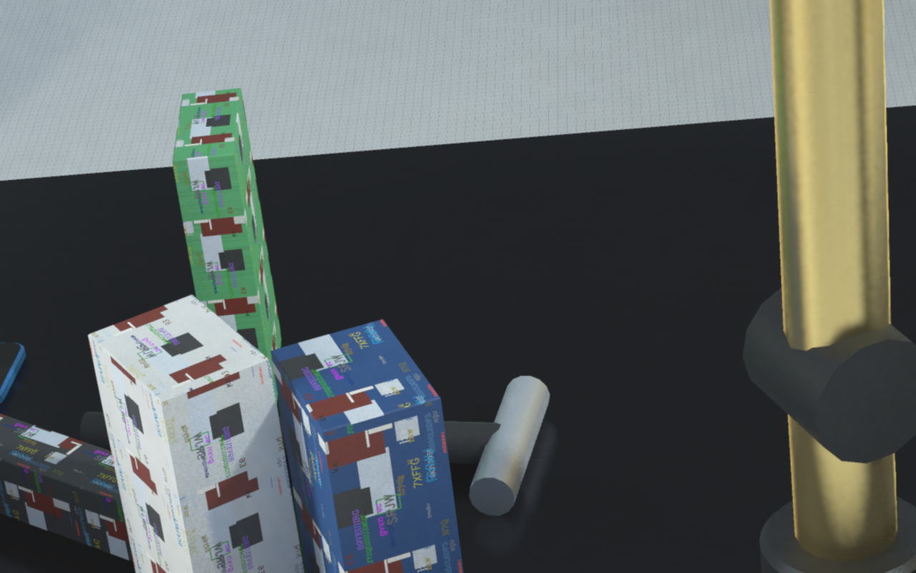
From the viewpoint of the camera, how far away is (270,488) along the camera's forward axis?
4.969ft

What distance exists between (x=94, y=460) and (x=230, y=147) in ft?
0.66

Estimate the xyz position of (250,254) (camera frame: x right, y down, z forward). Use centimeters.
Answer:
(-12.5, -1.9, 170.1)

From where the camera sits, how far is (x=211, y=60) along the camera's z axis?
3.75 metres

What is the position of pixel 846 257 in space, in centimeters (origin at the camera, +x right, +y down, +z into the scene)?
(19.4, -1.4, 140.6)

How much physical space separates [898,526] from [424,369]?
376 mm

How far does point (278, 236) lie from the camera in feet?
6.42

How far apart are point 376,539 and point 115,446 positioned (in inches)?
6.56

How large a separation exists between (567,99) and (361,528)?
209.0 cm

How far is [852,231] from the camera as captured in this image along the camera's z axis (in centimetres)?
139.9

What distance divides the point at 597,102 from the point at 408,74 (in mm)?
276

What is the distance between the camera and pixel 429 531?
4.904 ft

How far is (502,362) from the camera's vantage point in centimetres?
177.9

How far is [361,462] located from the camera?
4.790 ft

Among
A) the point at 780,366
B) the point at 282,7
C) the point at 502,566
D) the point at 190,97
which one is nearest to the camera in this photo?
the point at 780,366

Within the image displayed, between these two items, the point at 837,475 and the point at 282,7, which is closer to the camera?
the point at 837,475

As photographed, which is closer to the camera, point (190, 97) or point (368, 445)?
point (368, 445)

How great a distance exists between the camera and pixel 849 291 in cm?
141.5

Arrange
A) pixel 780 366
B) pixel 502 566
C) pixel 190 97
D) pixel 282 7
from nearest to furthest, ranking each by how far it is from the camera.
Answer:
1. pixel 780 366
2. pixel 502 566
3. pixel 190 97
4. pixel 282 7

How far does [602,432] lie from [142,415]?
0.33 m

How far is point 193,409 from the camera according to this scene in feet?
4.82

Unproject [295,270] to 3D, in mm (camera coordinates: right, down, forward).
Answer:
(-110, -11, 1911)

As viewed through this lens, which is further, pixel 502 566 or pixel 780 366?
pixel 502 566
